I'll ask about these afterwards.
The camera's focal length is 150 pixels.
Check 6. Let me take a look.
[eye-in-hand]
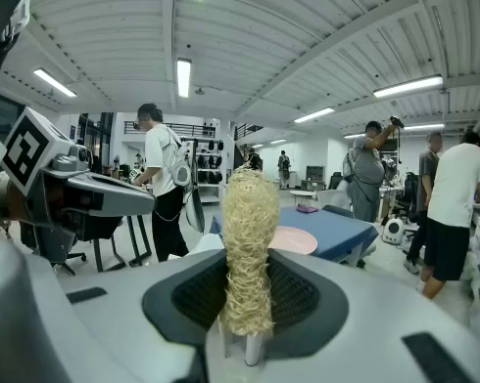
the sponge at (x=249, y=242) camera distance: 0.1 m
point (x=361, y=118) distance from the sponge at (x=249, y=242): 5.2 m
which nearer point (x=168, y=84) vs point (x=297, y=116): Point (x=168, y=84)
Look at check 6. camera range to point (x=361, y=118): 3.2 m
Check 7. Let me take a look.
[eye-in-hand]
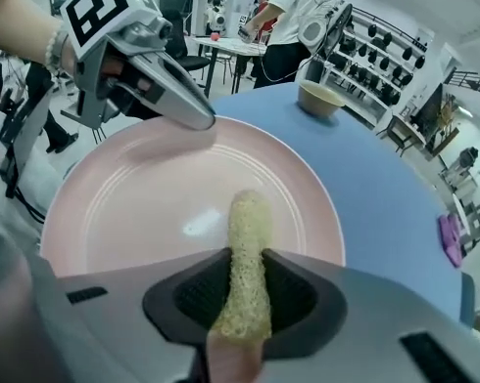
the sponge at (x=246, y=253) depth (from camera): 0.1 m
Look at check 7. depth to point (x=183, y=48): 1.2 m
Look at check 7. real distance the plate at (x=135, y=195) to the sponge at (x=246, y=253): 0.1 m
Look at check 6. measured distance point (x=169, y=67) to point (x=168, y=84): 0.6 m
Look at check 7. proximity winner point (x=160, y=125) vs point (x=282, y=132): Point (x=160, y=125)
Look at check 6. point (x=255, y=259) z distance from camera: 0.1 m
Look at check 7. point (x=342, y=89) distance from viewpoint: 2.7 m
